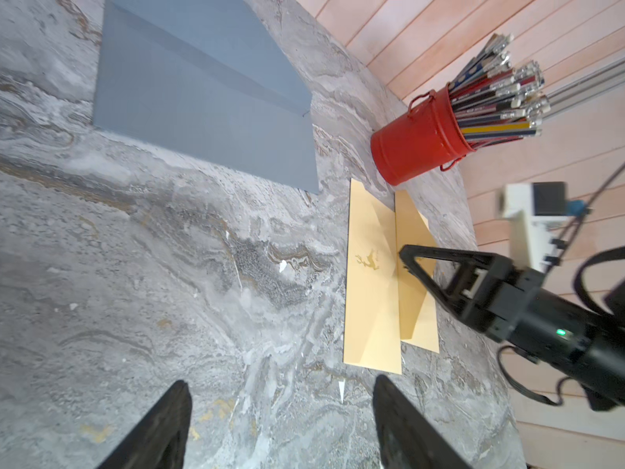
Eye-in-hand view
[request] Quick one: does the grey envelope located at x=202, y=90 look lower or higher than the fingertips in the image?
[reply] higher
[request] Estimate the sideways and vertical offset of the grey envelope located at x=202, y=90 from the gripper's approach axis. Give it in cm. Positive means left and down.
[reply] 7.3, -9.3
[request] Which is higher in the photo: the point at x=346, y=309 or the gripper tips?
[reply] the point at x=346, y=309
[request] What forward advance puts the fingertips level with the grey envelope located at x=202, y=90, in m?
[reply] 0.207
